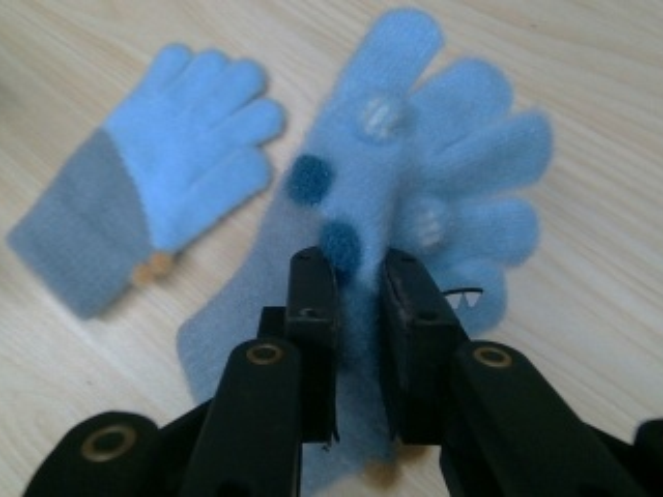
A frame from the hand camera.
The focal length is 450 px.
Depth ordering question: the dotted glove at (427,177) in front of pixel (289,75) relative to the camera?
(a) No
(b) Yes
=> b
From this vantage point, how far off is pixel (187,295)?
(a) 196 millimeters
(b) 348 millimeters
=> a
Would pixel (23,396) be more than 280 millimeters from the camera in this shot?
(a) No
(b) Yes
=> a
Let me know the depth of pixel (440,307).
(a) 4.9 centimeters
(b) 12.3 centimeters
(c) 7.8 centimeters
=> c
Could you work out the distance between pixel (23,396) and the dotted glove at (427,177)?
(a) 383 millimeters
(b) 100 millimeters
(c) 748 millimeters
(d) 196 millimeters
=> d
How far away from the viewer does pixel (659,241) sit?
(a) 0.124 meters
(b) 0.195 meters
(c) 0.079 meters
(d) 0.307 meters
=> b
